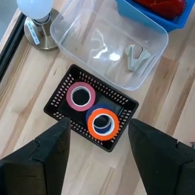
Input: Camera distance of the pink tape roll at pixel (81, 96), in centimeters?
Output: 37.6
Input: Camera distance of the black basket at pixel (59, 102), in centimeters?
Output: 37.2
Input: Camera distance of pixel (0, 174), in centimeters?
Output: 3.3
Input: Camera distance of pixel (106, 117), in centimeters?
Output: 36.1
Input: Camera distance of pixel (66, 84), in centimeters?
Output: 36.3
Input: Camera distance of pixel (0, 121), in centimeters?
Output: 37.8
